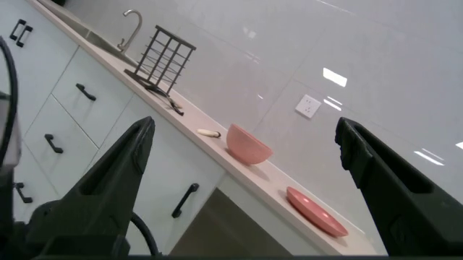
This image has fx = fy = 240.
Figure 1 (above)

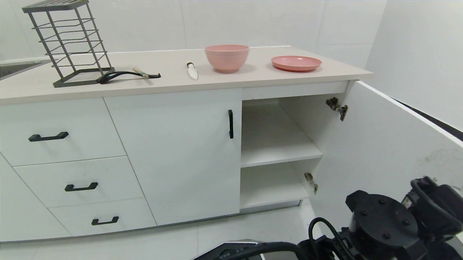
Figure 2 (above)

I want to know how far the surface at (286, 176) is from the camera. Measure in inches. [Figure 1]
Approximately 39.7 inches
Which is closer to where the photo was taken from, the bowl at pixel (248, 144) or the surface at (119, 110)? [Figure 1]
The bowl at pixel (248, 144)
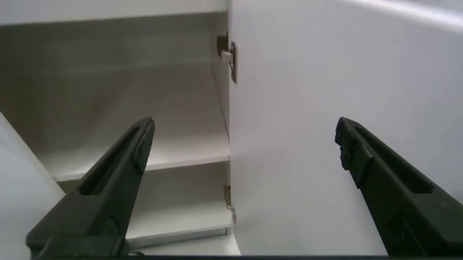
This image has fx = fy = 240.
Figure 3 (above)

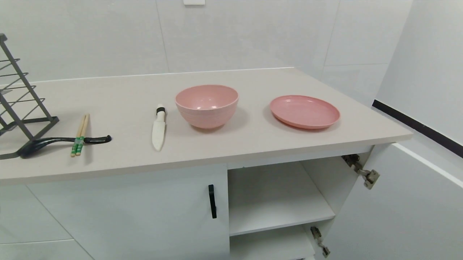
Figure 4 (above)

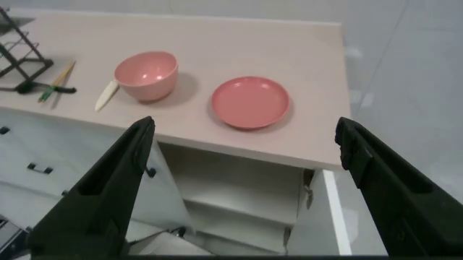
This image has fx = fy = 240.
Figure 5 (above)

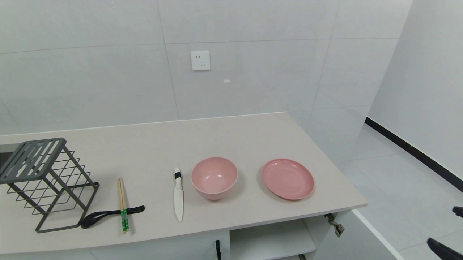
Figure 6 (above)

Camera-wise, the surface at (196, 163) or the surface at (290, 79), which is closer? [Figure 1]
The surface at (196, 163)
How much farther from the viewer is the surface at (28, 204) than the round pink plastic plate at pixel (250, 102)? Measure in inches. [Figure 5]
Approximately 30.3 inches
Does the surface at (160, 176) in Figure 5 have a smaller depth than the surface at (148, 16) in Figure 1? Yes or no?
Yes
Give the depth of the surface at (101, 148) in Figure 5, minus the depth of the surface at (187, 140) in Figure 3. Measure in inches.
3.5 inches
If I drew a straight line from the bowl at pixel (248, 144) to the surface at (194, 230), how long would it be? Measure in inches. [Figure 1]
Approximately 9.9 inches
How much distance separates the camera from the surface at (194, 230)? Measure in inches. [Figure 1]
Approximately 22.9 inches
